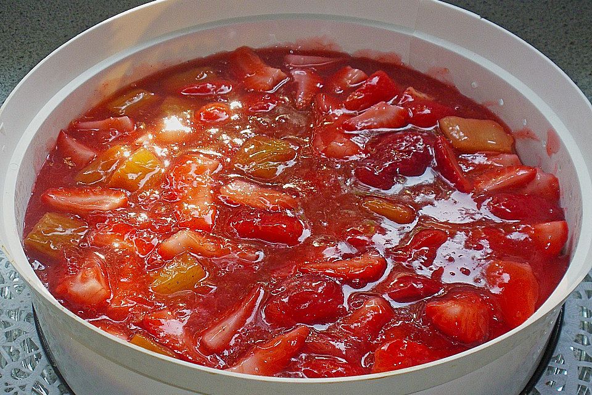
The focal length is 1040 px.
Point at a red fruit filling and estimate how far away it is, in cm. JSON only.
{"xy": [293, 217], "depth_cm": 40.3}
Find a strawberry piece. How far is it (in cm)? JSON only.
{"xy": [350, 268], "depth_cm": 38.2}
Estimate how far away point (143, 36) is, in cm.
47.4
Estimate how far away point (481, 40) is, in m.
0.466
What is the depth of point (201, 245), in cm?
39.0
